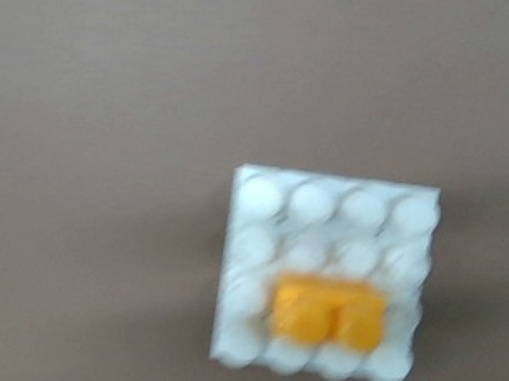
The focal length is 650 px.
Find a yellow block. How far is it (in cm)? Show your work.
Pixel: (316, 310)
Edges: (272, 304), (383, 319)
Span in pixels = sqrt((383 - 272)**2 + (319 - 304)**2) = 112 px
Real span ~ 6.4 cm
Distance = focal length * real span / span in pixels = 650 * 6.4 / 112 = 37.1 cm
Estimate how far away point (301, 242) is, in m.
0.400
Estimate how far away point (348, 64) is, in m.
0.399
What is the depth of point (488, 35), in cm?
39.3
